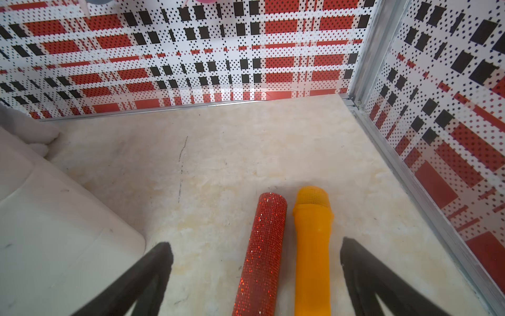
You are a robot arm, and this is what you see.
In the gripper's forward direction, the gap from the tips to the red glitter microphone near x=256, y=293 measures 0.035 metres.
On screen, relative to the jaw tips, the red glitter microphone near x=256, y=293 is lower.
